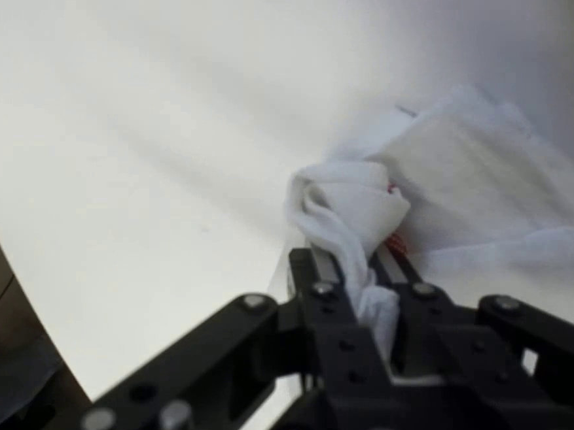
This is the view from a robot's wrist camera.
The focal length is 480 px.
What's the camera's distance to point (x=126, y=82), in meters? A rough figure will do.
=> roughly 0.20 m
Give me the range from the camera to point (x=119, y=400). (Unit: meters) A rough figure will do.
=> roughly 0.09 m
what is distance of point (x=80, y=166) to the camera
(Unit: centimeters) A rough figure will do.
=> roughly 22 cm
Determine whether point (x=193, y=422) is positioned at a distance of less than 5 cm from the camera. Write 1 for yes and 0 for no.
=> 0
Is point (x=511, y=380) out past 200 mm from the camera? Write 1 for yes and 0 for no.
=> 0
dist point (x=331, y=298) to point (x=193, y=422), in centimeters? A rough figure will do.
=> roughly 5 cm
